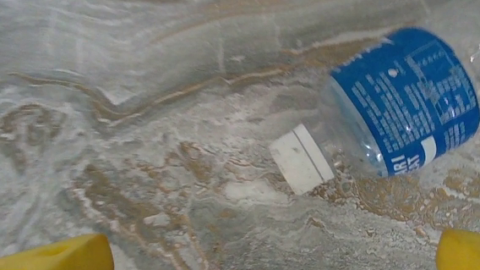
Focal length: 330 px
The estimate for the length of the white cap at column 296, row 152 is 2.9 cm.
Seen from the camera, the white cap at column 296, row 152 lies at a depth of 15.3 cm.
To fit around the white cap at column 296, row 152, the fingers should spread 2.0 cm.
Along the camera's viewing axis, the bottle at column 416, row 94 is 13.5 cm out.
